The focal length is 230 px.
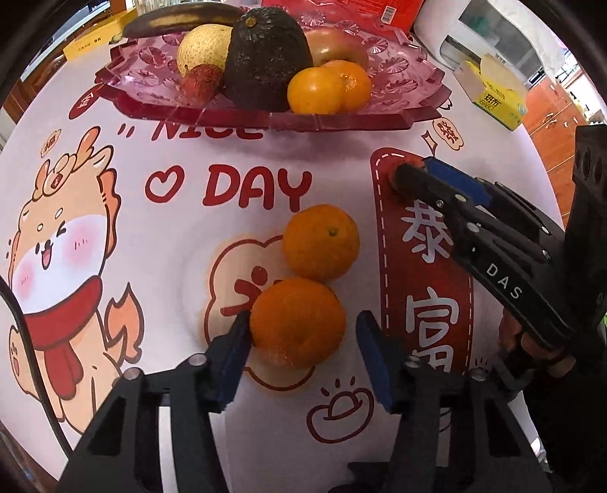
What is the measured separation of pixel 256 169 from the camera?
14.9cm

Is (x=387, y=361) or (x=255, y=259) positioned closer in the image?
(x=387, y=361)

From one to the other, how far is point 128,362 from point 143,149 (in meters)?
0.154

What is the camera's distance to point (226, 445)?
0.344ft

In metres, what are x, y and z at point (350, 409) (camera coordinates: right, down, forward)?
(0.031, 0.097, 0.124)

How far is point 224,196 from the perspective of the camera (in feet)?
0.461

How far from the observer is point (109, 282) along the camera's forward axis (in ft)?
0.374

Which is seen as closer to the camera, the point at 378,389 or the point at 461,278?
the point at 378,389

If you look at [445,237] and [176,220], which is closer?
[176,220]

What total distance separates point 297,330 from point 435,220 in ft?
0.478

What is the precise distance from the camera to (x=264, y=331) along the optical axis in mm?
96

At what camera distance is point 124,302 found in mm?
114

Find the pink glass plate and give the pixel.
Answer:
[265, 117]

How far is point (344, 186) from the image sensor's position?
157mm

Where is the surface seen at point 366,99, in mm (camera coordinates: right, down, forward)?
(41, -102, 121)

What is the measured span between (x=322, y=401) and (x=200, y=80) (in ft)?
0.695

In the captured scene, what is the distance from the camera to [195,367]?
6.9 centimetres
